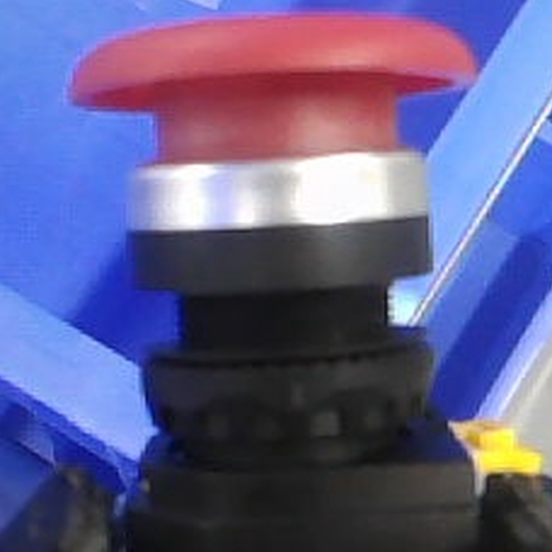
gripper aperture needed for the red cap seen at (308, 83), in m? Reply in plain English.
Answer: The estimated width of the red cap seen at (308, 83) is 0.012 m.
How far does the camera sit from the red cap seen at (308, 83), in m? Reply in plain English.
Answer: The depth of the red cap seen at (308, 83) is 0.109 m.
